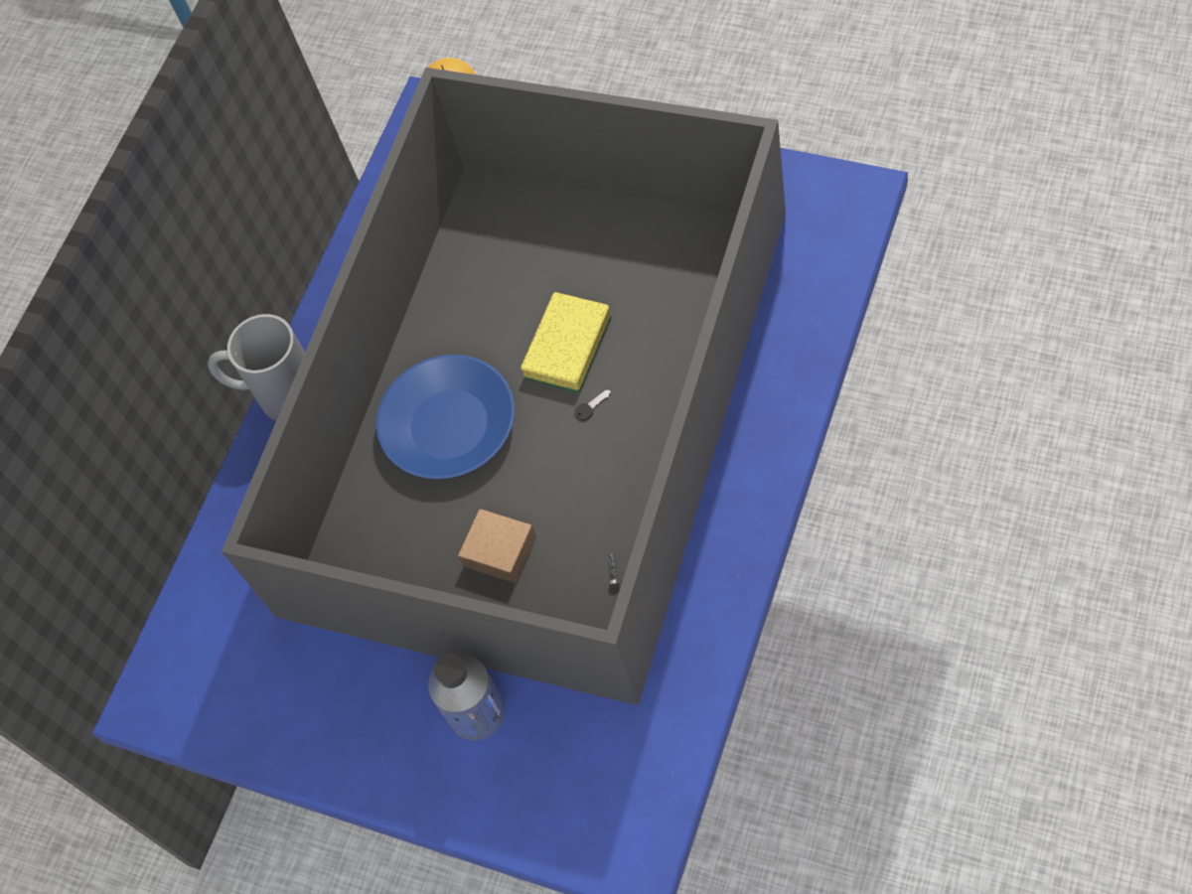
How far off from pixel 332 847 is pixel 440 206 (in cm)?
98.2

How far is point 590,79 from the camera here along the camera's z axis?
9.942 feet

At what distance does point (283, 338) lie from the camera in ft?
6.213

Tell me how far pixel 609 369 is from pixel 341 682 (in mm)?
445

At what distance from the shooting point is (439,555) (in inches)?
71.51

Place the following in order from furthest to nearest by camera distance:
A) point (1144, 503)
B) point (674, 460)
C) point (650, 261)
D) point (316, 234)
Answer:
point (1144, 503) > point (316, 234) > point (650, 261) > point (674, 460)

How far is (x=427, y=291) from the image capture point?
6.475 feet

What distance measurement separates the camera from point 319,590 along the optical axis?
1.684m

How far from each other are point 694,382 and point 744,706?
90.7 cm

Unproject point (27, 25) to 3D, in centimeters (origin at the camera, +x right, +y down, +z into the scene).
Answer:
(-108.2, -80.3, 329.0)

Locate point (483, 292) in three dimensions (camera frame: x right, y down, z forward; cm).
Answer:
(-12.8, -17.5, 196.2)

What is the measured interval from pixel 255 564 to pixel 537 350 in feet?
1.333

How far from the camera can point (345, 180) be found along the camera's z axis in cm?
238.6

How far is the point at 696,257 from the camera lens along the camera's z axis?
6.370 feet

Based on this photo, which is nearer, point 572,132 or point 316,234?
point 572,132

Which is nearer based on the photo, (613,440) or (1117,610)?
(613,440)

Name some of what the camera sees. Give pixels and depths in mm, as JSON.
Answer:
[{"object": "mug", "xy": [261, 353], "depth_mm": 1910}, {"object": "plate", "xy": [445, 416], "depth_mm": 1889}]

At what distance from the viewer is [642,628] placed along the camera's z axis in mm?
1657
